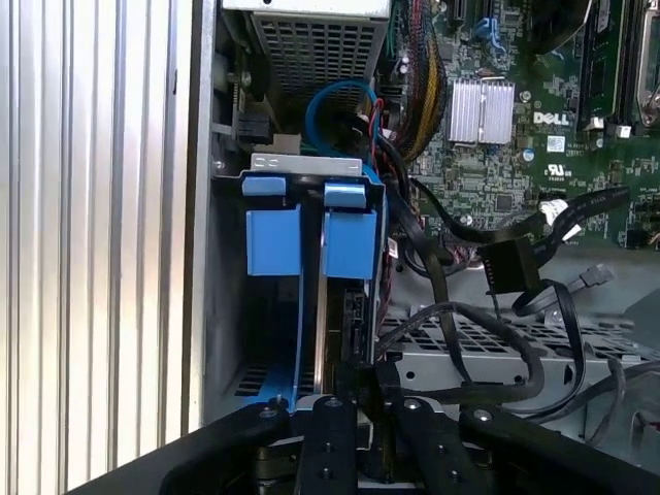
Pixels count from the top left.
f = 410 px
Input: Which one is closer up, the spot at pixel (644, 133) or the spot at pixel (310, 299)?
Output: Of the spot at pixel (644, 133) and the spot at pixel (310, 299), the one in front from the camera's view is the spot at pixel (310, 299).
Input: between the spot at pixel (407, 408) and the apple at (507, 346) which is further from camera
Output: I can't answer that: there isn't an apple in the photo.
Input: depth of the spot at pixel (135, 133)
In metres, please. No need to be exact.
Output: Along the camera's viewing axis, the spot at pixel (135, 133) is 0.32 m out.
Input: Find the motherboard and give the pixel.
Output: (517, 155)
